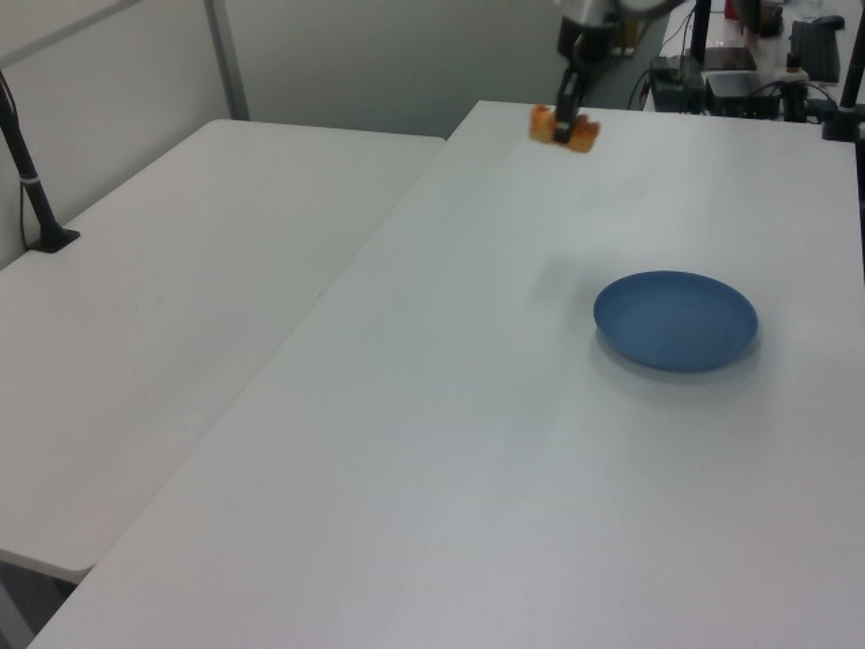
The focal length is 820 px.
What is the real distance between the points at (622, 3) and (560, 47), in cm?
18.2
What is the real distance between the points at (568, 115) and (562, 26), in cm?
12.1
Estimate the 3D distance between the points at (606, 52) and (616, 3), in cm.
16.0
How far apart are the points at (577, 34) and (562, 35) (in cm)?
2.6
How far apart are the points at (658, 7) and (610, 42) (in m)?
0.177
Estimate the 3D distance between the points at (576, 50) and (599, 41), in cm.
3.2
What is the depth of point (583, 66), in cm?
113.1
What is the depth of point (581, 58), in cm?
112.0
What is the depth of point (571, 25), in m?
1.109
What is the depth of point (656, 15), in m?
0.958
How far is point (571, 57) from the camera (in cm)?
112.5
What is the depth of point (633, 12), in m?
0.962
